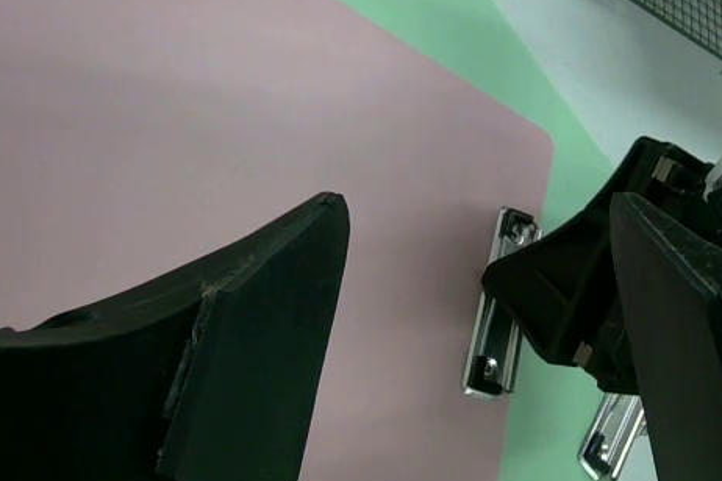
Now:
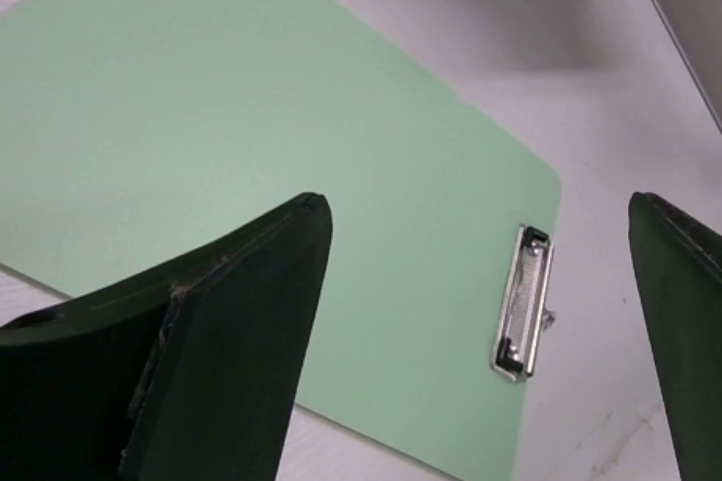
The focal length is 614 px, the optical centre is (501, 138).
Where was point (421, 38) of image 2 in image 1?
[600, 115]
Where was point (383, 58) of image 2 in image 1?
[560, 127]
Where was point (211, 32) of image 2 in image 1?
[421, 64]
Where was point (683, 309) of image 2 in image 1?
on the gripper
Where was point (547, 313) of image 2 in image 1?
hidden
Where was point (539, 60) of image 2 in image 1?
hidden
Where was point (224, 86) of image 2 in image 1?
[416, 117]
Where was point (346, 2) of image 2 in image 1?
[542, 64]
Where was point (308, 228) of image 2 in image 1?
on the gripper
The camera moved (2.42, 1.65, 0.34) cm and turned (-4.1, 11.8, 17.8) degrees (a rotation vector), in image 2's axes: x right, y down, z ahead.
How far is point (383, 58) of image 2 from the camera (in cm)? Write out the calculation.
Match in image 1: (560, 127)
Lens distortion: small
Without the rotation = (560, 127) rotated by (4.1, -11.8, -17.8) degrees = (422, 85)
Shift in x = 422 − 383 = 39 px
Pixels from centre = 422 − 501 = -79 px
Depth = (focal length × move right − pixels from centre × move ahead) / shift = (614 × 2.42 − (-79) × 0.34) / 39 = (1485.88 − (-26.86)) / 39 = 1512.74 / 39 = 38.8 cm
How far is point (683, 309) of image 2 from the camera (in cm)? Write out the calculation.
Match in image 1: it moves with the camera, so can't triangulate
Estimated depth ≈ 10.5 cm
